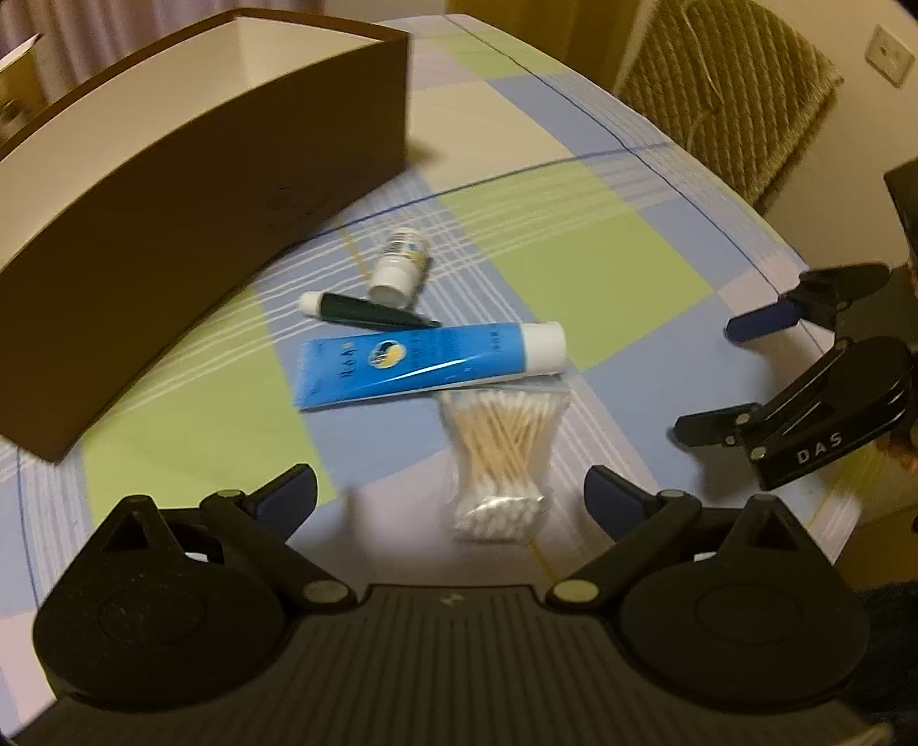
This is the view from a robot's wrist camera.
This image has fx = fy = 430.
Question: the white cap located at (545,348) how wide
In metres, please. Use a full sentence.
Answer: The real-world width of the white cap located at (545,348) is close to 0.021 m.

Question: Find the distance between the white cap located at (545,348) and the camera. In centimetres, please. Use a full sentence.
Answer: The white cap located at (545,348) lies at roughly 20.3 cm from the camera.

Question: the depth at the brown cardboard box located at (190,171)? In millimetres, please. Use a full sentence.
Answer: The brown cardboard box located at (190,171) has a depth from the camera of 163 mm.

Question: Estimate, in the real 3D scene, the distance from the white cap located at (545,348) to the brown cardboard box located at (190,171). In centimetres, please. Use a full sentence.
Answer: The brown cardboard box located at (190,171) lies at a distance from the white cap located at (545,348) of about 19.5 cm.

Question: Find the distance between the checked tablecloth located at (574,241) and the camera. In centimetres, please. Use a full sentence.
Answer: The distance from the camera to the checked tablecloth located at (574,241) is 28.3 cm.

